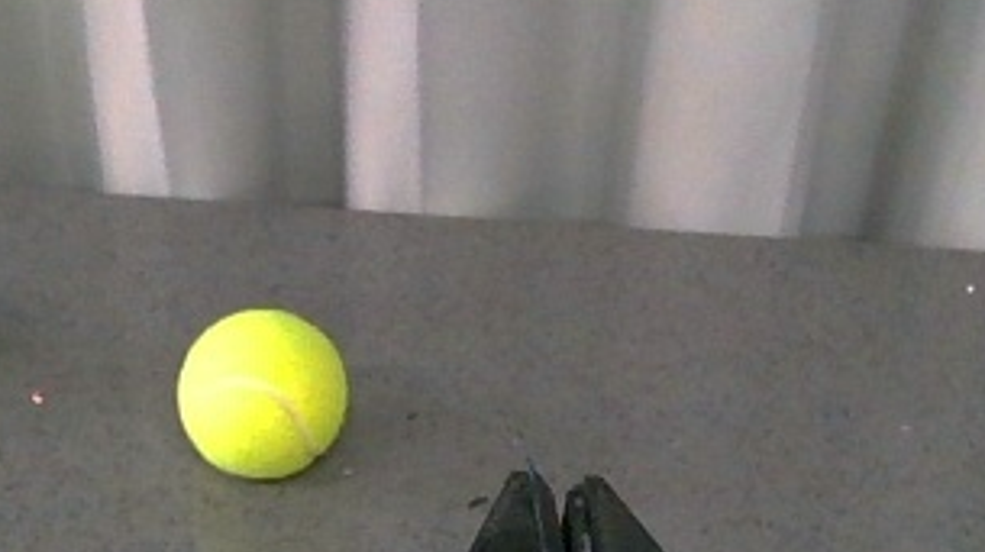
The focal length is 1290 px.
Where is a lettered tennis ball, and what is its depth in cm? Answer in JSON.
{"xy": [263, 376], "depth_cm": 49.6}
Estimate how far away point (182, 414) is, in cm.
51.4
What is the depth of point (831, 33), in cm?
66.4
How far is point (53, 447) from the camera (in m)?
0.539
